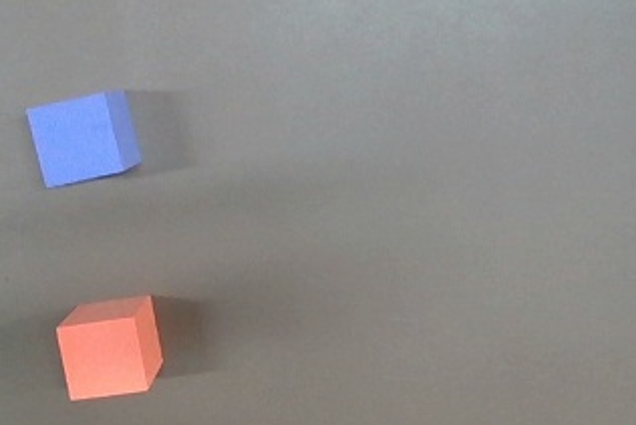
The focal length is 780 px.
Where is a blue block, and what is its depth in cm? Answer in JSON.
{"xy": [85, 135], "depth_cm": 57.1}
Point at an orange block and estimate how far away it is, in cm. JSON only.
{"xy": [111, 351], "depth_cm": 60.6}
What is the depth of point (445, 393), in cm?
67.1
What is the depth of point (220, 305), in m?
0.66
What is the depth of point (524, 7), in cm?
61.2
